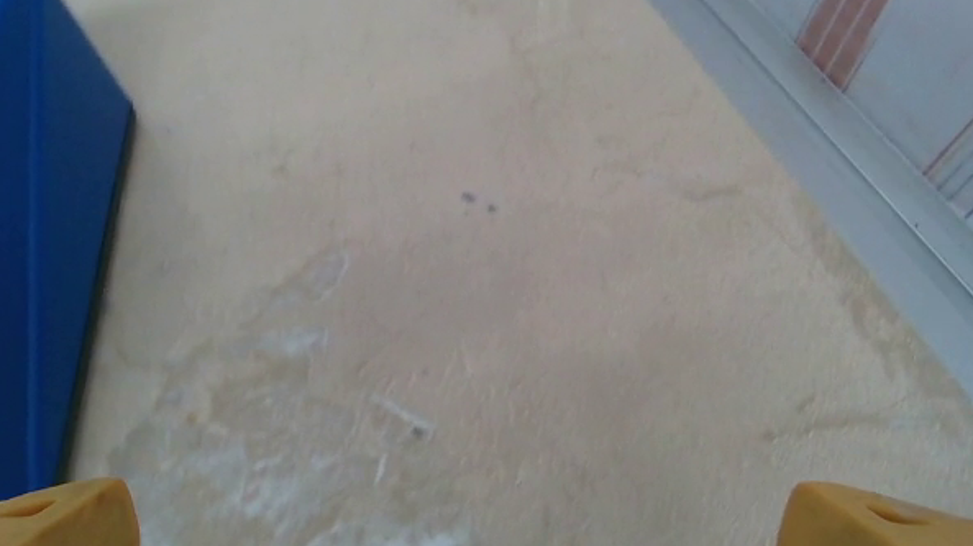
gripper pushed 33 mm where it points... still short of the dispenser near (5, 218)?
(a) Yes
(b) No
a
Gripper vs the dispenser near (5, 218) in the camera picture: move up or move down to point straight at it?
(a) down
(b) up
b
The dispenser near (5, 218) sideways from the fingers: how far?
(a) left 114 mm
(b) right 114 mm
a
